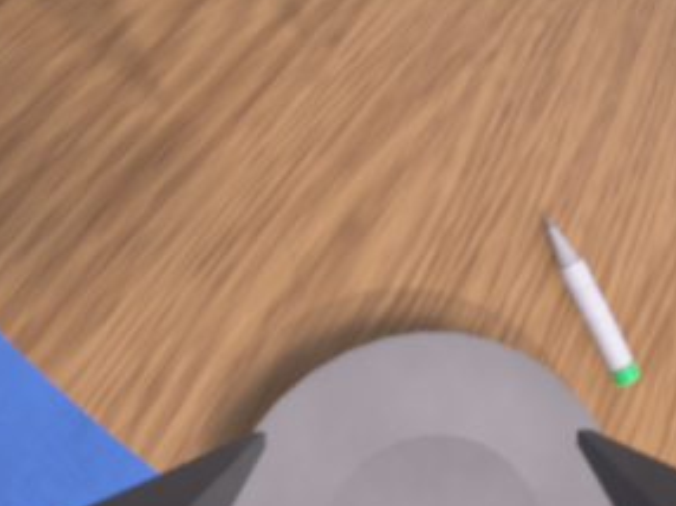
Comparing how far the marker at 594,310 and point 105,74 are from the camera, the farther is the marker at 594,310.
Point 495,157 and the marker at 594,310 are 10.6 centimeters apart.
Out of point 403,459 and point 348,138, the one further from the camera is point 348,138.
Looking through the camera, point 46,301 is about 24.0 centimeters away.
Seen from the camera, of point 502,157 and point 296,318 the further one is point 502,157.
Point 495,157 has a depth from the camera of 34.5 centimeters.
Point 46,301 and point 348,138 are 16.8 centimeters apart.
